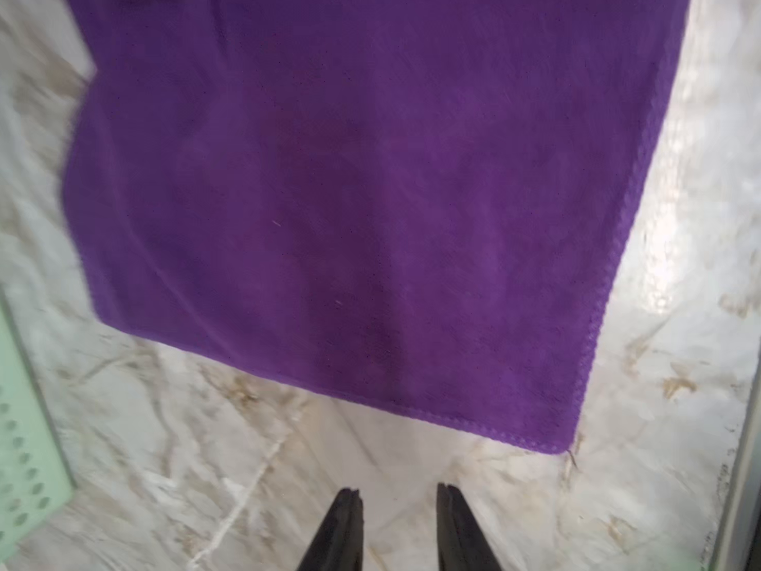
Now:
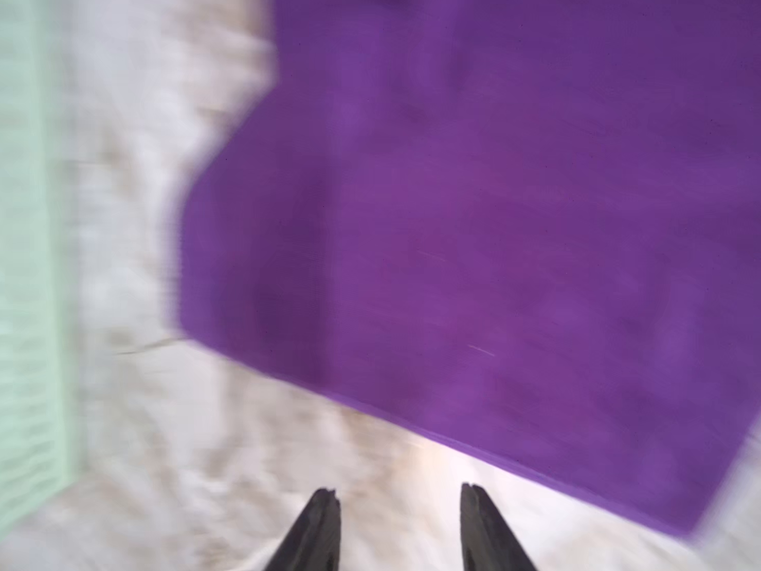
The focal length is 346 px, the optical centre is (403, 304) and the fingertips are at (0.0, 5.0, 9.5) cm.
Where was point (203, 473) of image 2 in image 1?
[157, 473]
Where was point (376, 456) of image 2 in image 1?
[270, 434]
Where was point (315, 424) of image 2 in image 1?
[219, 416]
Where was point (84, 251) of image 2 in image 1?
[17, 306]
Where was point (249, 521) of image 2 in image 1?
[202, 508]
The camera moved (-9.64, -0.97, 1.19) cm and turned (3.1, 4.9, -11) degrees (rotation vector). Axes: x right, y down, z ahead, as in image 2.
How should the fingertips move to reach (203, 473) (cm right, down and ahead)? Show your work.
In image 1: (157, 473)
Lens distortion: small
Corrected for the turn = (157, 473) rotated by (-3.1, -4.9, 11) degrees = (69, 452)
Parallax in x = 69 - 203 = -134 px
Pixels from centre = 69 - 403 = -334 px
Depth = (focal length * move right - pixels from centre * move ahead) / parallax = (346 * (-9.64) - (-334) * 1.19) / (-134) = (-3335.44 - (-397.46)) / (-134) = -2937.98 / (-134) = 21.9 cm
Right of the camera ~ -12.7 cm
Down from the camera ~ 10.0 cm
Offset = (right, down, depth) - fingertips = (-12.7, 10.0, 21.9) - (0.0, 5.0, 9.5) = (-12.7, 5.0, 12.4) cm
Would closing now pinch that exact spot? no
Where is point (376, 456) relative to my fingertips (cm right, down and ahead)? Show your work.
In image 1: (270, 434)
Lens distortion: small
Corrected for the turn = (270, 434) rotated by (-3.1, -4.9, 11) degrees = (206, 429)
Parallax in x = 206 - 376 = -170 px
Pixels from centre = 206 - 403 = -197 px
Depth = (focal length * move right - pixels from centre * move ahead) / parallax = (346 * (-9.64) - (-197) * 1.19) / (-170) = (-3335.44 - (-234.43)) / (-170) = -3101.01 / (-170) = 18.2 cm
Right of the camera ~ -1.4 cm
Down from the camera ~ 7.5 cm
Offset = (right, down, depth) - fingertips = (-1.4, 7.5, 18.2) - (0.0, 5.0, 9.5) = (-1.4, 2.5, 8.7) cm
Would closing now pinch that exact spot? no
